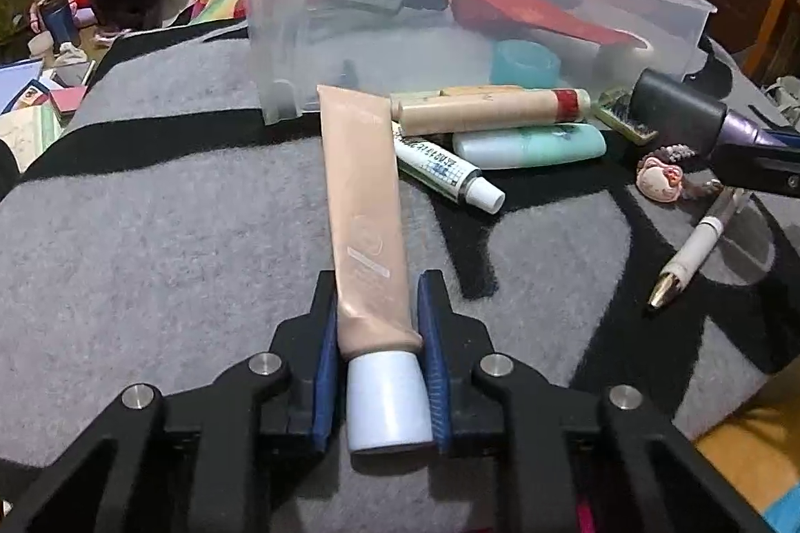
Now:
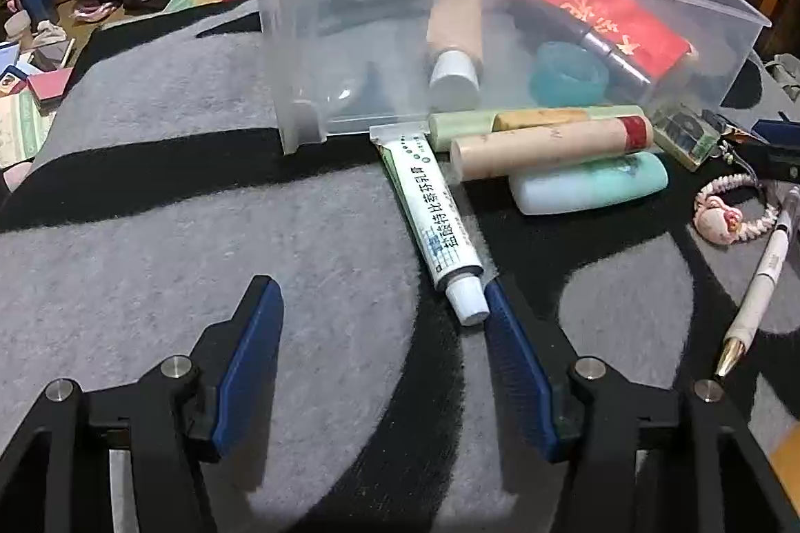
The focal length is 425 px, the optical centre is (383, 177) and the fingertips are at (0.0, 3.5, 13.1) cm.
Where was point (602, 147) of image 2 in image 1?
[532, 111]
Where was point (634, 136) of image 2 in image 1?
[565, 104]
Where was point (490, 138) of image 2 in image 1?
[428, 101]
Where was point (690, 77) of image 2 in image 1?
[644, 70]
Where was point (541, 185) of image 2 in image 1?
[476, 144]
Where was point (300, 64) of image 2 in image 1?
[281, 50]
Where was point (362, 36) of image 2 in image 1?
[340, 33]
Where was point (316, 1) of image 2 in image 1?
[296, 0]
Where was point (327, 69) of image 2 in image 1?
[305, 56]
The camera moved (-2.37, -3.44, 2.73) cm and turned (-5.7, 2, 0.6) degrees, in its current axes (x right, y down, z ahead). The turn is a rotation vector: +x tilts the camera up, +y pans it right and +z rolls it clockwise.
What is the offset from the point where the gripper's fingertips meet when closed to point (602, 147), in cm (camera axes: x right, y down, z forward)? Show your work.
Match in image 1: (532, 111)
Lens distortion: too large to triangulate
Depth ≈ 14.1 cm
Right of the camera ≈ 8.0 cm
Down from the camera ≈ -1.1 cm
From the fingertips = (right, down, depth) − fingertips = (8.0, -1.1, 14.1) − (0.0, 3.5, 13.1) = (8.0, -4.6, 1.0) cm
Between the fingers? no
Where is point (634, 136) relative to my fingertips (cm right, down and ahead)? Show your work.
Match in image 1: (565, 104)
Lens distortion: too large to triangulate
Depth ≈ 14.1 cm
Right of the camera ≈ 9.5 cm
Down from the camera ≈ -1.6 cm
From the fingertips = (right, down, depth) − fingertips = (9.5, -1.6, 14.1) − (0.0, 3.5, 13.1) = (9.5, -5.1, 1.0) cm
Between the fingers? no
